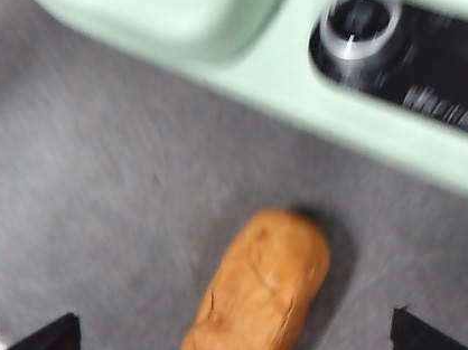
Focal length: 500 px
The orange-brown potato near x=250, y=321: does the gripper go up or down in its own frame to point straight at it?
down

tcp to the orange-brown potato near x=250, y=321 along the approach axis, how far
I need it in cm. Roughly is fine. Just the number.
9

